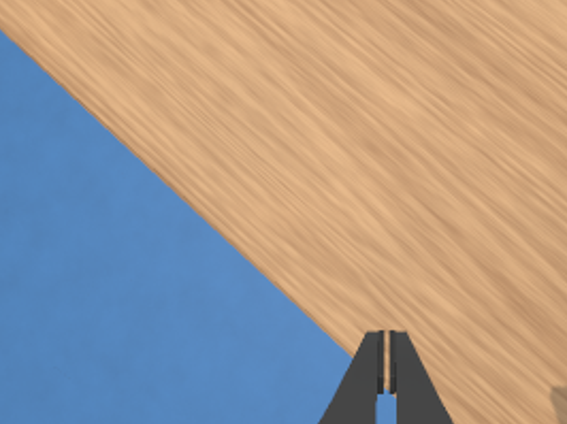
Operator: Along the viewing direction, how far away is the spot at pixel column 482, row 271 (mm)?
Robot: 295
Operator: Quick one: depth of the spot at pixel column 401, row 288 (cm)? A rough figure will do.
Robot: 30
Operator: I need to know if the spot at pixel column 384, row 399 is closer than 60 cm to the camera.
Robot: No.
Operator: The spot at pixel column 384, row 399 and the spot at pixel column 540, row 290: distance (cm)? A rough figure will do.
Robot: 66
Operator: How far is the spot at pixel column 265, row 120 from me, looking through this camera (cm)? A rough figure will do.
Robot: 33
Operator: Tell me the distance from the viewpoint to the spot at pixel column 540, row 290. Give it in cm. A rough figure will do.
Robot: 29
